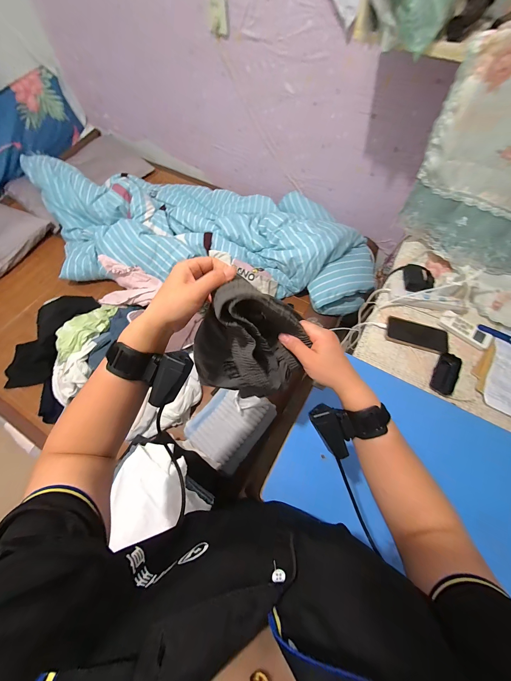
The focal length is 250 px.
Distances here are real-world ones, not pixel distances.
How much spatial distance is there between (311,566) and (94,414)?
27.0cm

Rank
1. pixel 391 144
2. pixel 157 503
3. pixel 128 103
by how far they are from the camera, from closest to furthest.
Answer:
pixel 157 503, pixel 391 144, pixel 128 103

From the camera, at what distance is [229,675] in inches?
5.90

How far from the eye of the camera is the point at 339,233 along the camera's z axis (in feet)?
3.37

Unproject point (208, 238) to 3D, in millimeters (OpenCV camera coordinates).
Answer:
(-205, -449, 1116)

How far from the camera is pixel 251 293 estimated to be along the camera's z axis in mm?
287

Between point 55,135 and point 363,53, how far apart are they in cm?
174.7

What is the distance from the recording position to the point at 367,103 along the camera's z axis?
2.930ft

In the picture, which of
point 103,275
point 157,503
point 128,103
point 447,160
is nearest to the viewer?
point 157,503

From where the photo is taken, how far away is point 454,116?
0.58m

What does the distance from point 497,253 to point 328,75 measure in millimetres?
816

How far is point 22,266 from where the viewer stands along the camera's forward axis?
1.32 m

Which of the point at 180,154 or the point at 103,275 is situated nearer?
the point at 103,275

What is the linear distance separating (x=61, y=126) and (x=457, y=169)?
209.9 centimetres

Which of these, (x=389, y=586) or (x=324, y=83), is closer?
(x=389, y=586)

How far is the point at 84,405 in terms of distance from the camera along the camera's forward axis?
0.965 ft

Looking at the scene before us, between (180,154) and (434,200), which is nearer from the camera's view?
(434,200)

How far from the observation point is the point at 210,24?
0.93 metres

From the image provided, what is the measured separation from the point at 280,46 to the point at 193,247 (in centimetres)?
75.2

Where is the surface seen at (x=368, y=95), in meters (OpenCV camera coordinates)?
(0.392, -0.847, 0.874)

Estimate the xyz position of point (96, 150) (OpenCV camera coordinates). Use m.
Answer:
(-1.020, -1.216, 1.619)

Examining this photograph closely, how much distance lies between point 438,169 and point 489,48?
204mm

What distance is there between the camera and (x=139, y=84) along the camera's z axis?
135.4 cm
